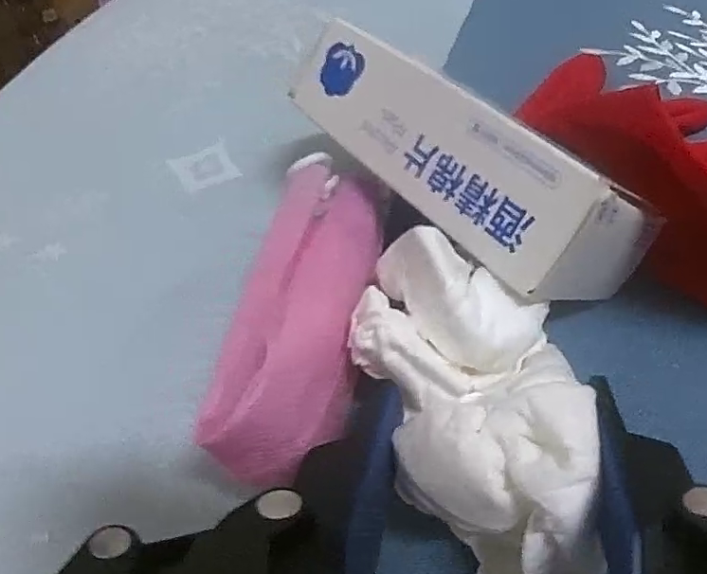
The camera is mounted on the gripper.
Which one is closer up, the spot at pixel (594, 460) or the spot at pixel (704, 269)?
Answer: spot at pixel (594, 460)
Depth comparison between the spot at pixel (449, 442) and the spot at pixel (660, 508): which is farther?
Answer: spot at pixel (449, 442)
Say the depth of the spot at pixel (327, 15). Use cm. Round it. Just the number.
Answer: 30
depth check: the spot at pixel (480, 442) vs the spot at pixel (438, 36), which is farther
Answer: spot at pixel (438, 36)
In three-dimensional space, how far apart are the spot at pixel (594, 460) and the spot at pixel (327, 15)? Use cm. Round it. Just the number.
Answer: 28
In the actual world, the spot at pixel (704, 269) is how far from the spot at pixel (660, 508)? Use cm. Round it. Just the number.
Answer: 10
